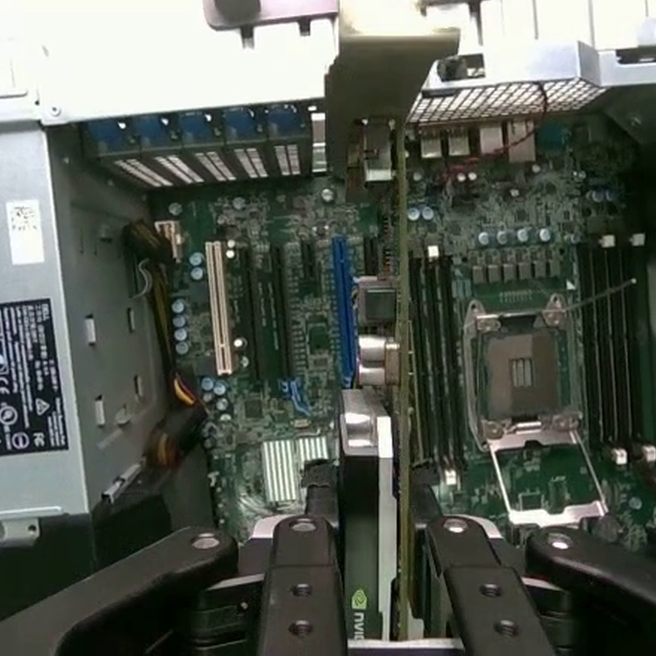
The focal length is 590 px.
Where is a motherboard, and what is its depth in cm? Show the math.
Pixel: (524, 237)
Opposite edges: (184, 369), (644, 331)
Size in pixels = √((644 - 184)² + (369 - 331)²) = 462 px
True size ≈ 31.0 cm
Depth = focal length × true size / size in pixels = 590 × 31.0 / 462 = 39.6 cm
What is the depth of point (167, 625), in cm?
9.2
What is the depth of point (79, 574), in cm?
24.8
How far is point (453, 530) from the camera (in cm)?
10.7
